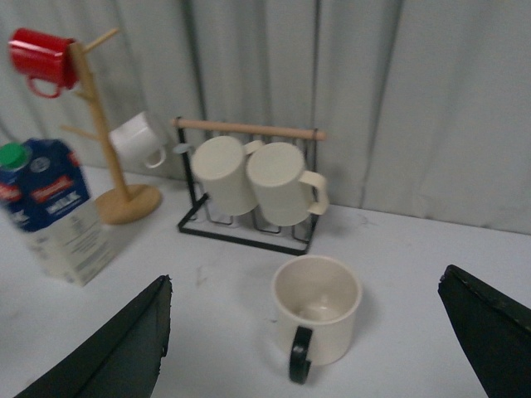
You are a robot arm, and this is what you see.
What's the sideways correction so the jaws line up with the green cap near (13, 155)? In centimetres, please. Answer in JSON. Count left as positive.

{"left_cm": 29}

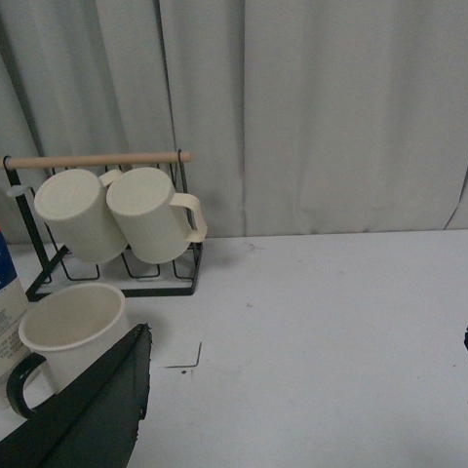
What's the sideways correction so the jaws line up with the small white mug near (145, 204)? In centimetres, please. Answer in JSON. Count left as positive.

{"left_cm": 14}

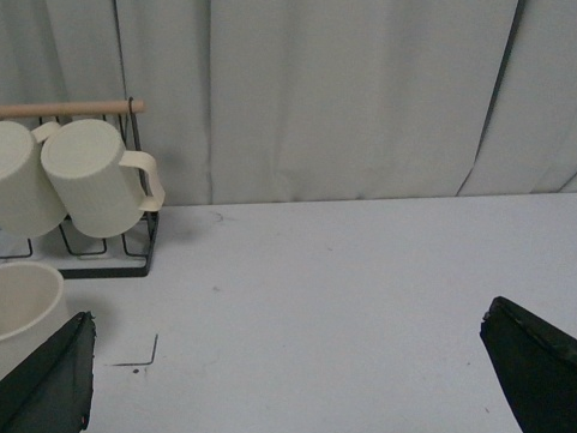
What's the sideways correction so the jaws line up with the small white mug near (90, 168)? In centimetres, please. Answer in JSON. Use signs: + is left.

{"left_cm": 13}

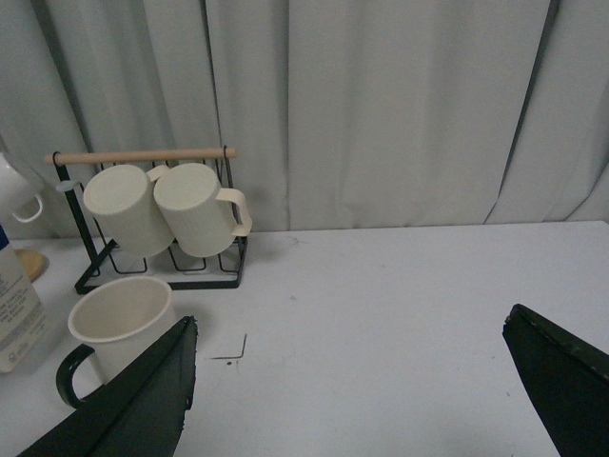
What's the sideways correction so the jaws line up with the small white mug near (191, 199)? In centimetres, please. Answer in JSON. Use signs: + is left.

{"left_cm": 14}

